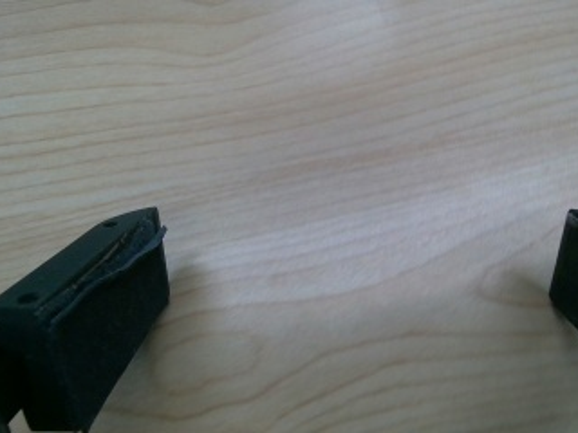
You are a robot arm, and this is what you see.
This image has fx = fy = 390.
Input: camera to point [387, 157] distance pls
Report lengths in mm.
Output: 141 mm.
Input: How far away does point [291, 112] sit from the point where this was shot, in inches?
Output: It's about 6.0 in away.
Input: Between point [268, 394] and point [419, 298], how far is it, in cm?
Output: approx 5.3 cm
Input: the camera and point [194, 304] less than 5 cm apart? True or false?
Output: False.
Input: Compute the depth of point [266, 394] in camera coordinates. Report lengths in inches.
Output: Maybe 4.4 in.
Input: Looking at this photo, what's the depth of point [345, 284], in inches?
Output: Point [345, 284] sits about 4.8 in away.
